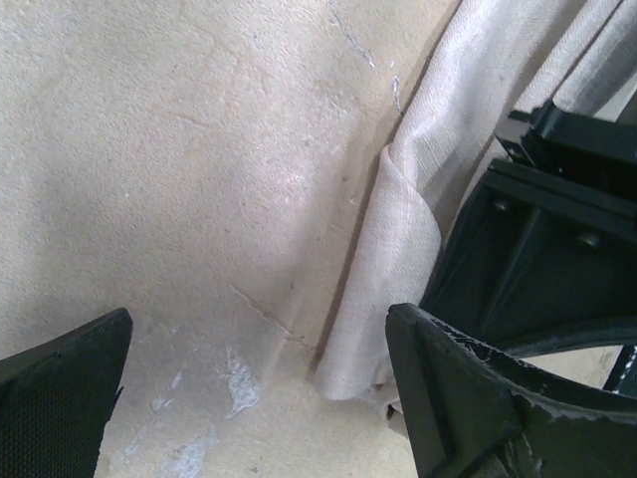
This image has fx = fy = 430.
The separation between the fingertips and the cloth @ 525,50 measures 16.8 cm.
